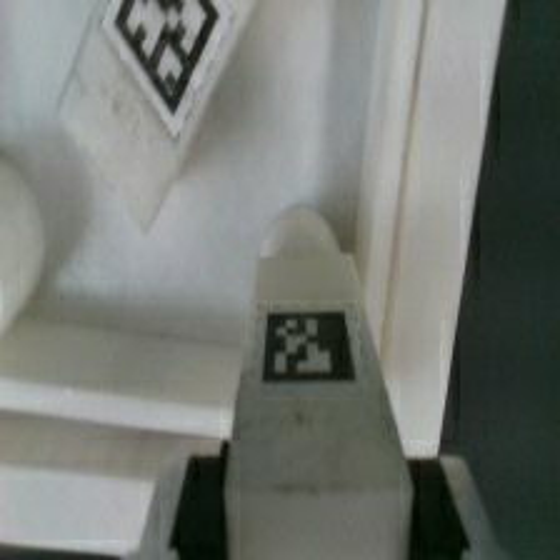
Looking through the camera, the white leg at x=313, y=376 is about 80 mm away.
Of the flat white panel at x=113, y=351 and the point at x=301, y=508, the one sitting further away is the flat white panel at x=113, y=351.
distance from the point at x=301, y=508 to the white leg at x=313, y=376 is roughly 19 mm
